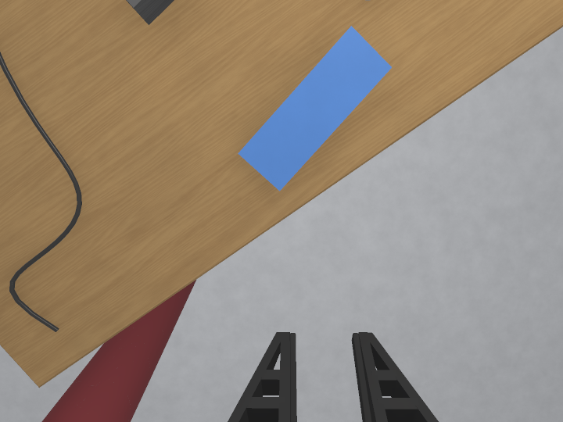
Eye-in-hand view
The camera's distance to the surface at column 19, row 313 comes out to 15.3 inches.
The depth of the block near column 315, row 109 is 13.2 inches.
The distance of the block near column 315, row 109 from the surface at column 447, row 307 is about 45.0 inches.
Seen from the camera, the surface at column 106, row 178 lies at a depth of 14.7 inches.
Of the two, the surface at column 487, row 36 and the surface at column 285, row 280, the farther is the surface at column 285, row 280.
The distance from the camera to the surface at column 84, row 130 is 14.4 inches.
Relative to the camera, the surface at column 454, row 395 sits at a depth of 52.0 inches.
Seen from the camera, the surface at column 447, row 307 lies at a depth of 49.9 inches.
